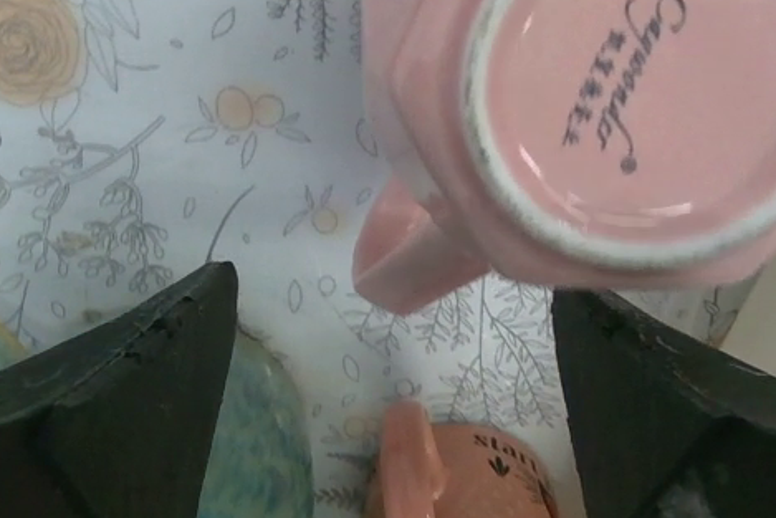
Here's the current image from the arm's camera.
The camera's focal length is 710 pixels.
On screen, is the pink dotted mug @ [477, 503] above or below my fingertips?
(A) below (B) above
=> A
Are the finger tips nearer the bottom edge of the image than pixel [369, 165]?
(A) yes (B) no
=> A
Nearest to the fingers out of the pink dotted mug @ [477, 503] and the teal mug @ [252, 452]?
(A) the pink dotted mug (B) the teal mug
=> B
